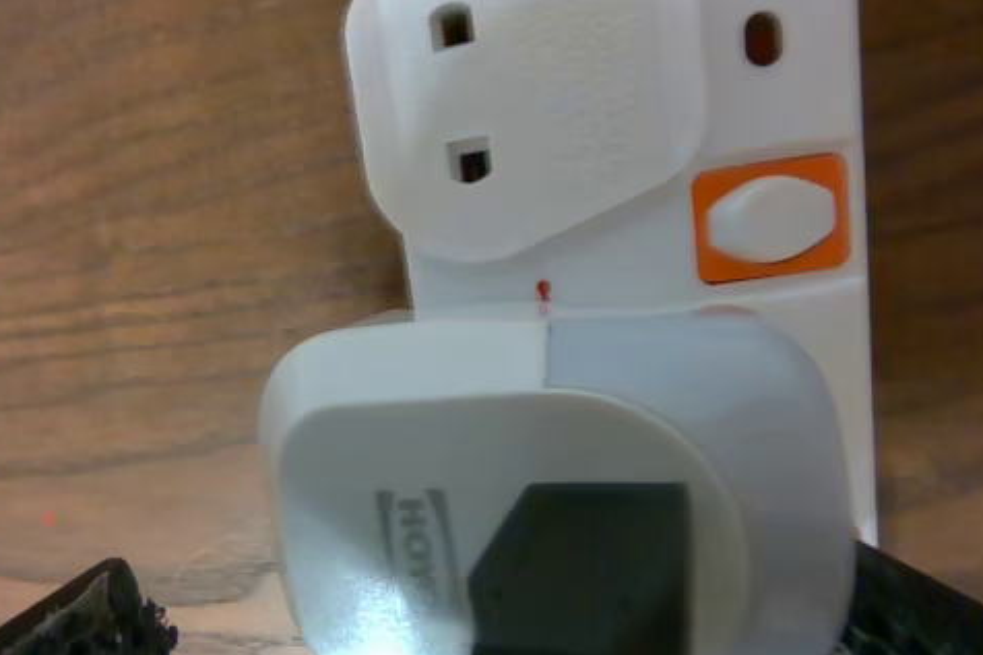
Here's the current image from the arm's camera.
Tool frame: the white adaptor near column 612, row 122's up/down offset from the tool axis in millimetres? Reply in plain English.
Target offset 62 mm up.

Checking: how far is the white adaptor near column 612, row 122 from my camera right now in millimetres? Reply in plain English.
Close to 89 mm.

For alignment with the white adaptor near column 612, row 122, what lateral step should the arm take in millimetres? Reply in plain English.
It comes to 24 mm to the right.

